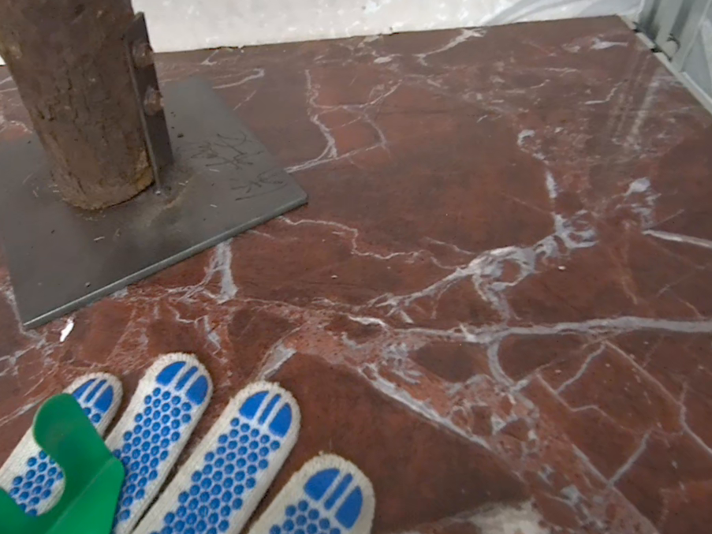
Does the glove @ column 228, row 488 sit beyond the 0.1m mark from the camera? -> yes
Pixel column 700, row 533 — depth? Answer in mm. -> 176mm
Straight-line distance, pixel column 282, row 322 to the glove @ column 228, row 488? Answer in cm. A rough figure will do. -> 7cm
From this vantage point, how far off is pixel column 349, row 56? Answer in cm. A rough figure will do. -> 37cm
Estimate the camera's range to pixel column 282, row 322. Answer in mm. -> 226mm
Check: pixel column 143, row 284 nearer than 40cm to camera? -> yes
